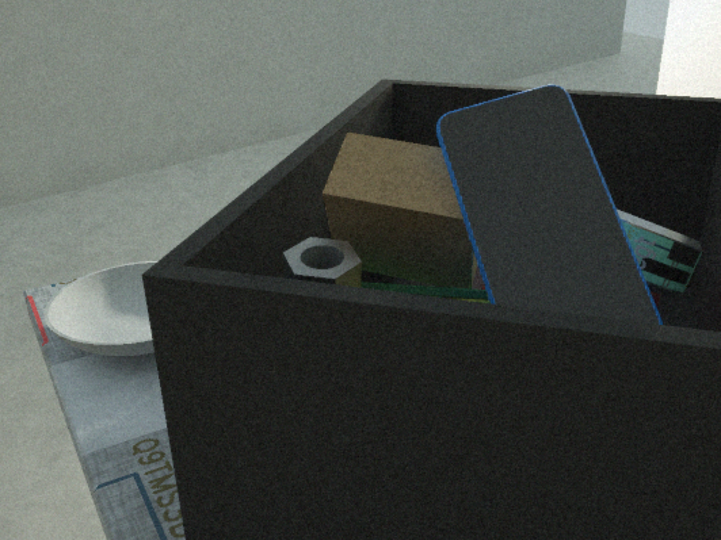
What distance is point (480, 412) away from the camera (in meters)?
0.33

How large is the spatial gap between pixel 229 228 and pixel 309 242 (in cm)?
5.6

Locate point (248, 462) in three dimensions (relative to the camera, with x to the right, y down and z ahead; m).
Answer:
(-0.055, 0.095, 0.385)

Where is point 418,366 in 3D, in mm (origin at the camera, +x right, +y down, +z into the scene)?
(25, 41, 330)

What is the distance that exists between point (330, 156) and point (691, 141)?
12.01 inches

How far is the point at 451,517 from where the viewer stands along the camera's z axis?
0.36m

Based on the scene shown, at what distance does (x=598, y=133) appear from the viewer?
64.4cm

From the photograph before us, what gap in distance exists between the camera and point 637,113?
2.059 feet

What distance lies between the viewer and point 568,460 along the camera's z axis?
12.92 inches

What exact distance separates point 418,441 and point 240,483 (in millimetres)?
102

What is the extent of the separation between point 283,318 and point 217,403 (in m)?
0.07

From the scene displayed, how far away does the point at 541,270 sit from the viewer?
1.282 ft

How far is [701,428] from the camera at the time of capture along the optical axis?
303 mm

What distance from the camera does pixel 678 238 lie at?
415 mm

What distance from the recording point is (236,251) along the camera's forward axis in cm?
41.4

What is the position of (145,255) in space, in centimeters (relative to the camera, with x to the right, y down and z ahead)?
(-67.8, -4.7, 247.5)
